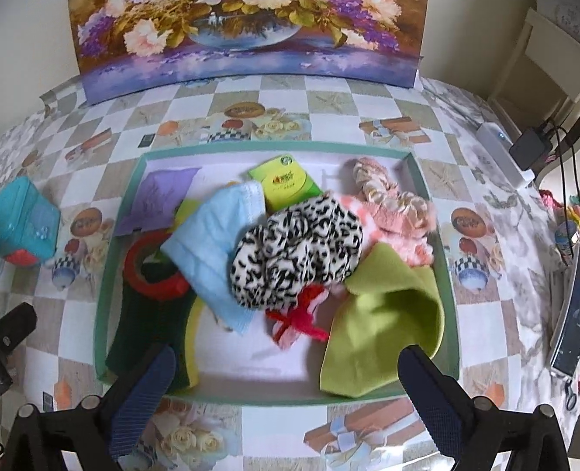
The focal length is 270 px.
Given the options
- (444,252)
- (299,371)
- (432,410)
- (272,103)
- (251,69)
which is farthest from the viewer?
(251,69)

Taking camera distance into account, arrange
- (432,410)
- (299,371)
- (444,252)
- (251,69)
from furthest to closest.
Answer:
1. (251,69)
2. (444,252)
3. (299,371)
4. (432,410)

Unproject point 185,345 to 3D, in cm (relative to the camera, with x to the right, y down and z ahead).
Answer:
(-7.4, 7.7, 16.8)

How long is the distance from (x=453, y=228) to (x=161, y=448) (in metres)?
0.358

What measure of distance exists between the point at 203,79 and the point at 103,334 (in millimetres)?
396

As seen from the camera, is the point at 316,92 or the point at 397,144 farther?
the point at 316,92

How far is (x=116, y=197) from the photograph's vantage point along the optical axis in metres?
0.263

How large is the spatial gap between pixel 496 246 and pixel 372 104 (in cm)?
25.2

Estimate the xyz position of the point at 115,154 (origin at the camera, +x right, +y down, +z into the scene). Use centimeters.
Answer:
(-23.3, -11.7, 29.6)

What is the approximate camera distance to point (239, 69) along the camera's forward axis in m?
0.366

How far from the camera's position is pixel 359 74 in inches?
14.68

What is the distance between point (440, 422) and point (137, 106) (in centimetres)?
49.2

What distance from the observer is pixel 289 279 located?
16.3 centimetres

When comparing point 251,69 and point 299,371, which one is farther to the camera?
point 251,69

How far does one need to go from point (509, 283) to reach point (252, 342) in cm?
28.7

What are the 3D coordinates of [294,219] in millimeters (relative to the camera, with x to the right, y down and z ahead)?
(3, -10, 170)

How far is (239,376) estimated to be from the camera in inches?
7.21

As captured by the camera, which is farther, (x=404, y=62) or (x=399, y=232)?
(x=404, y=62)

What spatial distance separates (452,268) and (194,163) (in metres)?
0.290

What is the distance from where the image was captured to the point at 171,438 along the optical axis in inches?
6.11

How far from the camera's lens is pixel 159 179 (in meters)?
0.228

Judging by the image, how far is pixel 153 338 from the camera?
0.540 feet

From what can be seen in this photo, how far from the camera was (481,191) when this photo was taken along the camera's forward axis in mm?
285
